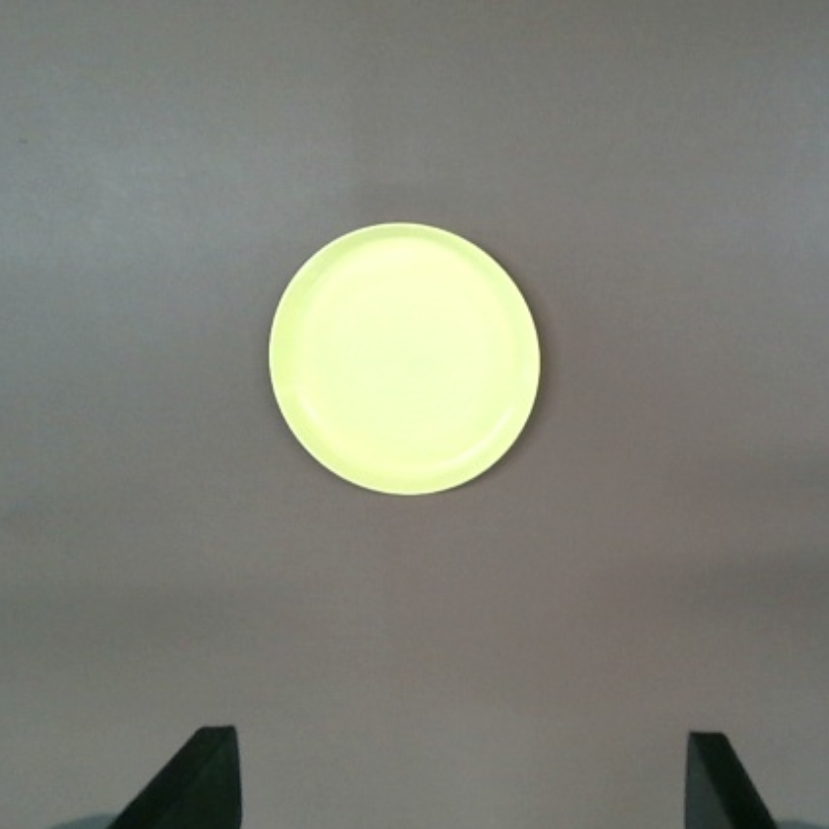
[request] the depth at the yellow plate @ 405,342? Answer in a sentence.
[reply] The z-distance from the camera to the yellow plate @ 405,342 is 0.530 m.
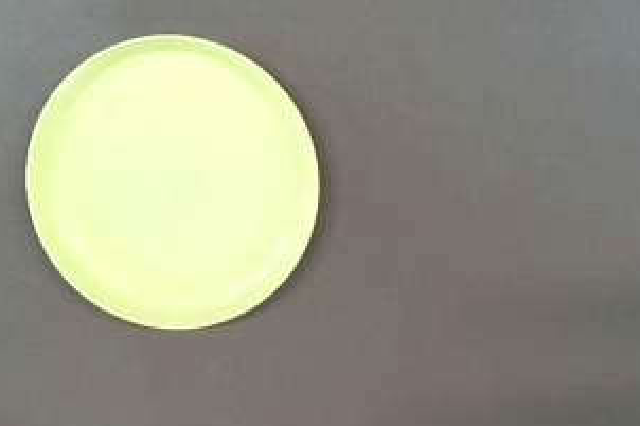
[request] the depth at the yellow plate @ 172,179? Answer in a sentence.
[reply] The z-distance from the camera to the yellow plate @ 172,179 is 0.529 m.
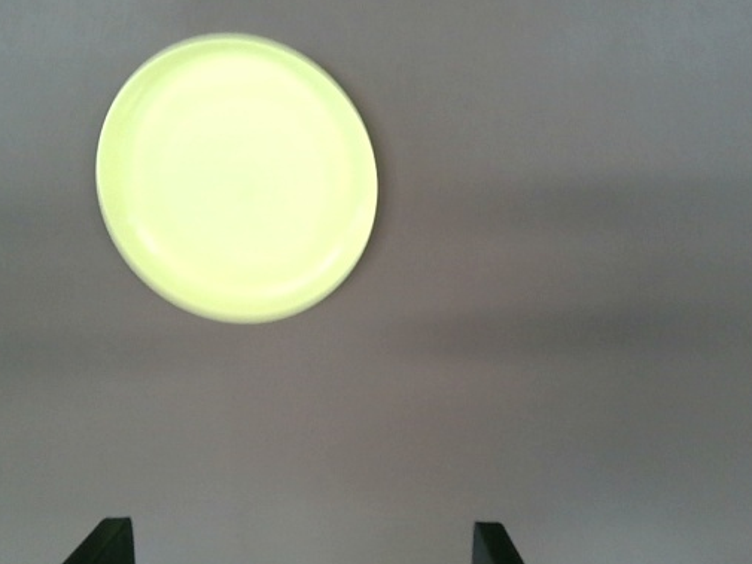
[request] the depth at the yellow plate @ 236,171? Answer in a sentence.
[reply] The z-distance from the camera to the yellow plate @ 236,171 is 0.388 m.
